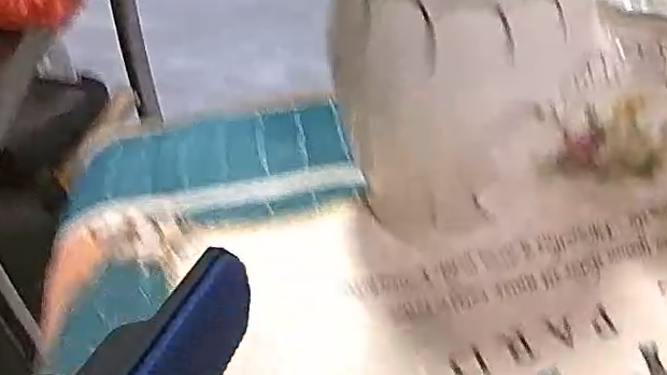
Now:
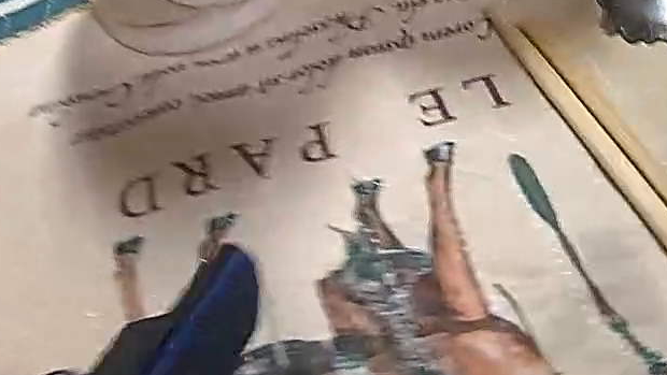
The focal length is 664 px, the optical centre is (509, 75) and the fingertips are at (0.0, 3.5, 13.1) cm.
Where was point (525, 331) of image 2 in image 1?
out of view
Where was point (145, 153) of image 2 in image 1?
[467, 329]
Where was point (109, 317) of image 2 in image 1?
out of view
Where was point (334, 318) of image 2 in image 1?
out of view
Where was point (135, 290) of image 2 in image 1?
out of view
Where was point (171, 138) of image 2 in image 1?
[487, 317]
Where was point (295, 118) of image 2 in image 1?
[581, 302]
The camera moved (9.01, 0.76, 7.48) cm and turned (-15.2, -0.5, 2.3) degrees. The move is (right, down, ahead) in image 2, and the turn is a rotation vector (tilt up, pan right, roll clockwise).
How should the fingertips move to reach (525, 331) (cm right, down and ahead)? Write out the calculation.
In image 1: out of view, so can't triangulate
Depth ≈ 13.7 cm
Right of the camera ≈ 0.3 cm
Down from the camera ≈ 5.6 cm
Offset = (right, down, depth) - fingertips = (0.3, 5.6, 13.7) - (0.0, 3.5, 13.1) = (0.3, 2.1, 0.6) cm
Is that point where the fingertips would close? no
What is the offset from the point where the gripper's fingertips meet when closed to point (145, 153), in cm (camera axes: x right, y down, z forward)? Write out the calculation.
In image 1: (467, 329)
Lens distortion: too large to triangulate
Depth ≈ 16.3 cm
Right of the camera ≈ -10.1 cm
Down from the camera ≈ 2.2 cm
Offset = (right, down, depth) - fingertips = (-10.1, 2.2, 16.3) - (0.0, 3.5, 13.1) = (-10.1, -1.3, 3.2) cm
Is that point where the fingertips would close? no
